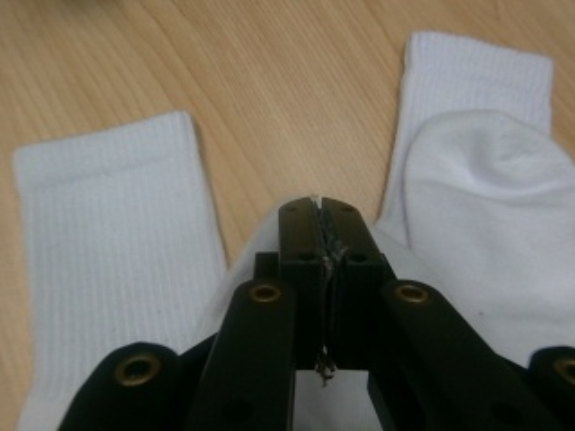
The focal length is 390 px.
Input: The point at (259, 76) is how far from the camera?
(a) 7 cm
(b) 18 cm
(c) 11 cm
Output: b
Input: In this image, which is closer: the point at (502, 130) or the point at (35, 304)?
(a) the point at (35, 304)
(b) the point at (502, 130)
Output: a
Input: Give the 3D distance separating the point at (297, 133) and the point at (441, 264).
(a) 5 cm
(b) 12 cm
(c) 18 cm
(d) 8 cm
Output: d
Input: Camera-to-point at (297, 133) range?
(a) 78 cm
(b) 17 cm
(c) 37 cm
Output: b
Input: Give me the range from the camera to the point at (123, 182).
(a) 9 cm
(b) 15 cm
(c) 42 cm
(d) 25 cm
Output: b
